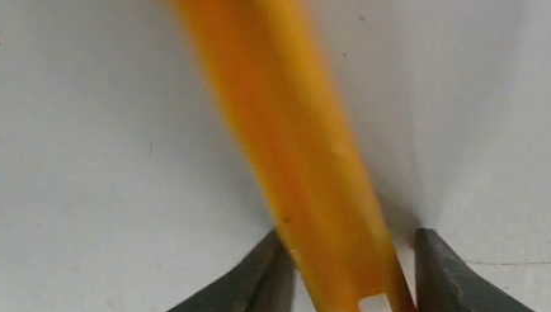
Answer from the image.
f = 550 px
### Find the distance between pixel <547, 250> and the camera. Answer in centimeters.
About 14.0 centimeters

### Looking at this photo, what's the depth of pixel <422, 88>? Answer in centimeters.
About 12.8 centimeters

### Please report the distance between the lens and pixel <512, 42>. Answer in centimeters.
About 11.9 centimeters

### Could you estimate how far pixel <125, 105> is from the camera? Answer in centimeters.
About 14.7 centimeters

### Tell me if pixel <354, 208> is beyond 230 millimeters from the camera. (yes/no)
No

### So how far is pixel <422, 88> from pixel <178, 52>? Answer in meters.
About 0.059 meters

